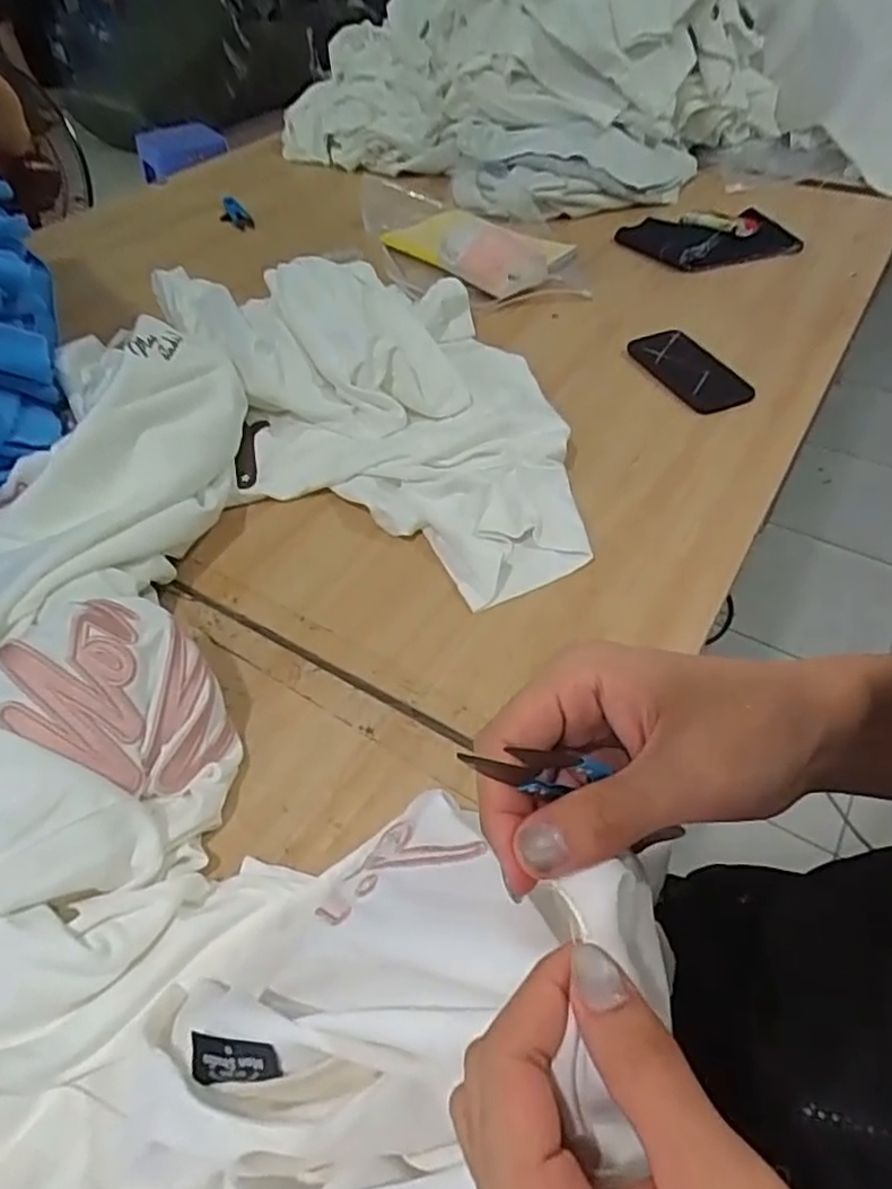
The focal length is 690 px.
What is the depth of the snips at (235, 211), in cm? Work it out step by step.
Opposite edges: (222, 207), (254, 222)
Actual size parallel to the image plane ≈ 6.0 cm
Size in pixels = √((254 − 222)² + (222 − 207)²) = 35 px
Distance = focal length × actual size ÷ size in pixels = 690 × 6.0 ÷ 35 = 118.3 cm
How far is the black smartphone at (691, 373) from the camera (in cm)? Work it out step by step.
Opposite edges: (644, 336), (735, 408)
Actual size parallel to the image plane ≈ 13.4 cm
Size in pixels = √((735 − 644)² + (408 − 336)²) = 116 px
Distance = focal length × actual size ÷ size in pixels = 690 × 13.4 ÷ 116 = 79.7 cm
